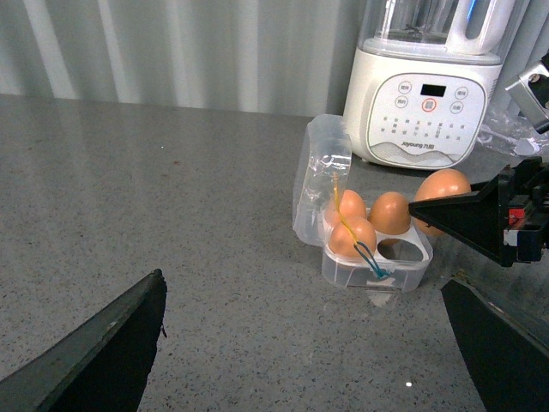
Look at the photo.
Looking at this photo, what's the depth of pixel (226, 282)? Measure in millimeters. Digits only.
314
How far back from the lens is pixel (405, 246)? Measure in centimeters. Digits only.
33.3
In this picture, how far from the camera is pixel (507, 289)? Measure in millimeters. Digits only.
329
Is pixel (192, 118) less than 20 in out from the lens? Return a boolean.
False
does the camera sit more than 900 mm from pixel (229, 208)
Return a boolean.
False
